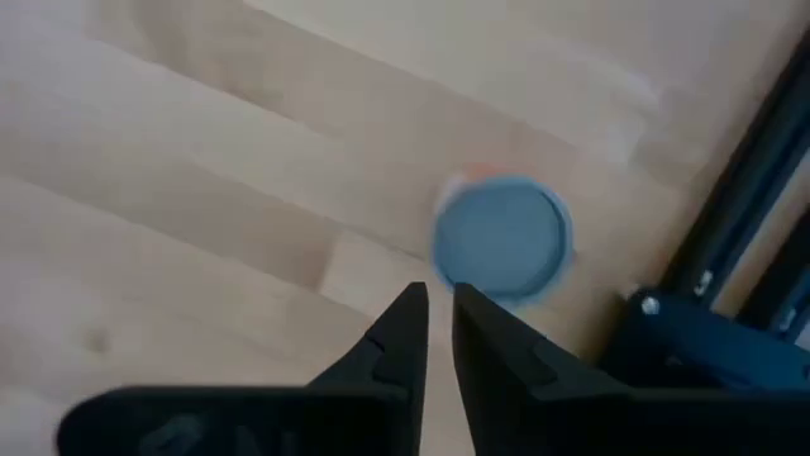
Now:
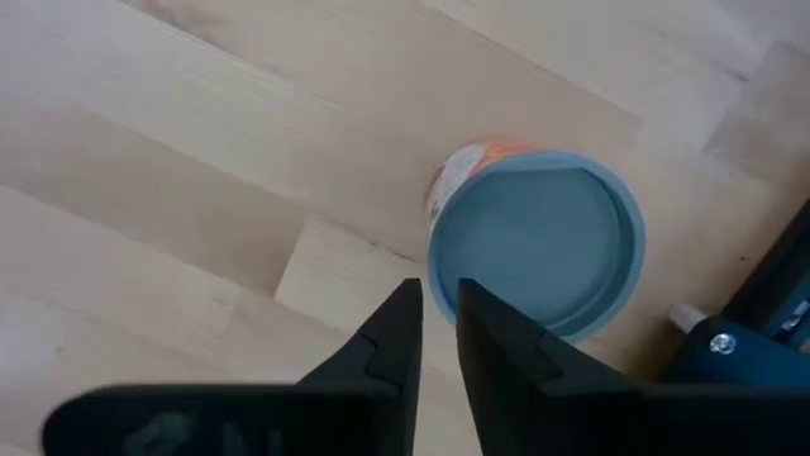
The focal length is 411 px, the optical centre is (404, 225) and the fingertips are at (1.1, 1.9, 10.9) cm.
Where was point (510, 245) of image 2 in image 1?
[486, 236]
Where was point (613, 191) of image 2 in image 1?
[549, 198]
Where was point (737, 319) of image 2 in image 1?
[666, 290]
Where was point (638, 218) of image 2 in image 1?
[567, 214]
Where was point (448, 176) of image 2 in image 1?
[443, 193]
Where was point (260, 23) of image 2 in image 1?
[300, 93]
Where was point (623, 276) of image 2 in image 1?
[560, 256]
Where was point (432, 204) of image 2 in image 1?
[434, 214]
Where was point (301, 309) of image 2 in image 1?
[339, 300]
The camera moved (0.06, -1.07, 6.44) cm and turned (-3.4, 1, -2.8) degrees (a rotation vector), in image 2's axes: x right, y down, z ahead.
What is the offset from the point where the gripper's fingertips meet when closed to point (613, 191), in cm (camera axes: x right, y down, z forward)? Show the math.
Match in image 1: (549, 198)
Lens distortion: small
Corrected for the turn = (549, 198) rotated by (3.4, -1, 2.8) degrees = (543, 181)
Shift in x = 543 − 613 = -70 px
Pixels from centre = 543 − 404 = 139 px
Depth = (focal length × move right − pixels from centre × move ahead) / shift = (411 × 0.06 − 139 × 6.44) / (-70) = (24.66 − 895.16) / (-70) = -870.5 / (-70) = 12.4 cm
Right of the camera = (x − centre x) × depth / focal length = (613 − 404) × 12.4 / 411 = 6.3 cm
Down from the camera = (y − centre y) × depth / focal length = (191 − 225) × 12.4 / 411 = -1.0 cm
Offset = (right, down, depth) − fingertips = (6.3, -1.0, 12.4) − (1.1, 1.9, 10.9) = (5.2, -2.9, 1.5) cm
Would the fingertips close on that exact spot? no
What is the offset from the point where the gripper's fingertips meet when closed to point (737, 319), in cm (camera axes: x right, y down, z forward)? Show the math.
Match in image 1: (666, 290)
Lens distortion: small
Corrected for the turn = (666, 290) rotated by (3.4, -1, 2.8) degrees = (651, 277)
Shift in x = 651 − 737 = -86 px
Pixels from centre = 651 − 404 = 247 px
Depth = (focal length × move right − pixels from centre × move ahead) / shift = (411 × 0.06 − 247 × 6.44) / (-86) = (24.66 − 1590.68) / (-86) = -1566.02 / (-86) = 18.2 cm
Right of the camera ≈ 15.0 cm
Down from the camera ≈ 4.3 cm
Offset = (right, down, depth) − fingertips = (15.0, 4.3, 18.2) − (1.1, 1.9, 10.9) = (13.9, 2.4, 7.3) cm
Would the fingertips close on that exact spot? no
